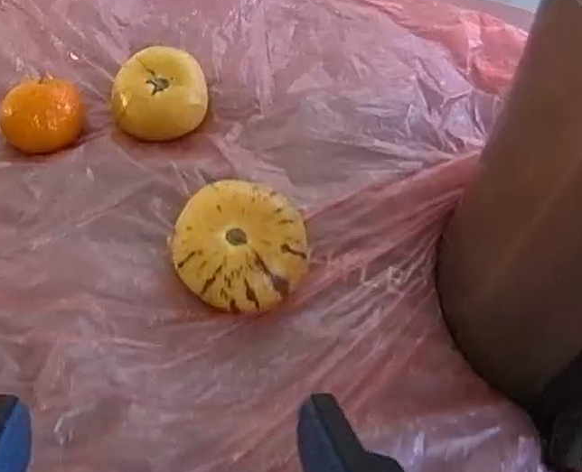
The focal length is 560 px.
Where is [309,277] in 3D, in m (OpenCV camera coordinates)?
(0.008, 0.017, 0.234)

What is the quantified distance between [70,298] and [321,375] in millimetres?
103

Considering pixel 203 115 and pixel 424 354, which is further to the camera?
pixel 203 115

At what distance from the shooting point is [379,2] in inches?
14.82

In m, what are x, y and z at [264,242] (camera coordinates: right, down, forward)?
(-0.010, 0.002, 0.211)

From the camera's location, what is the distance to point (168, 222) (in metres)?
0.24

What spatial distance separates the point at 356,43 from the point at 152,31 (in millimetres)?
129

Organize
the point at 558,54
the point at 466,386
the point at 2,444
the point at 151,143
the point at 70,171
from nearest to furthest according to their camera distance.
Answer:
1. the point at 2,444
2. the point at 558,54
3. the point at 466,386
4. the point at 70,171
5. the point at 151,143

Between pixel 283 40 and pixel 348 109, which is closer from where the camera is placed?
pixel 348 109

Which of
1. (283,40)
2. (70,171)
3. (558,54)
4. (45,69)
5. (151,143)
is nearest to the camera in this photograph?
(558,54)

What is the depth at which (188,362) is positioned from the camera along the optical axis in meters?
0.20

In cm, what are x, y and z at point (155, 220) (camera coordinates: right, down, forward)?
(-5.9, -0.7, 24.0)

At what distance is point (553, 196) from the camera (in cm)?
16.9

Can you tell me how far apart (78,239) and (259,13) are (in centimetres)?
20.5

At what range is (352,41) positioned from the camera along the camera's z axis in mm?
337

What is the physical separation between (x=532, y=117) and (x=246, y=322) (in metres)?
0.13

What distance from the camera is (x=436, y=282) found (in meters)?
0.26

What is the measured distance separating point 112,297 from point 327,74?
7.03 inches

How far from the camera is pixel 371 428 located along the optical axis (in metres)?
0.18

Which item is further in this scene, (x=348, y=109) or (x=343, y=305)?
(x=348, y=109)

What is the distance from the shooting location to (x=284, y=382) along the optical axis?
0.651 ft

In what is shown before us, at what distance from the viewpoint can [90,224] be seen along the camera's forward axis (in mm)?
233

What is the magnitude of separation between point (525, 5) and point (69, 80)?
419mm
